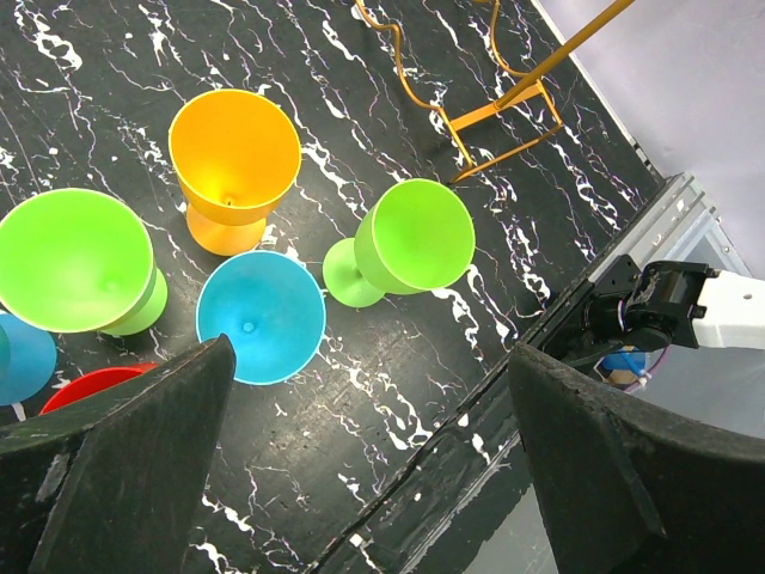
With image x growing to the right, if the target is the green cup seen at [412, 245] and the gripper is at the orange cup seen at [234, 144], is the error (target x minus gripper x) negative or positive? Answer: Positive
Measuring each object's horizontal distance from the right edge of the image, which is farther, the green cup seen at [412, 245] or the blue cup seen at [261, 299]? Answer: The blue cup
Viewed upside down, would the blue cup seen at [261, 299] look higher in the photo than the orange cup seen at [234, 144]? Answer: Yes
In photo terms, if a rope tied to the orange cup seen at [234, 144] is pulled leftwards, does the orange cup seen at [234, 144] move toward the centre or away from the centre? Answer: Away from the centre
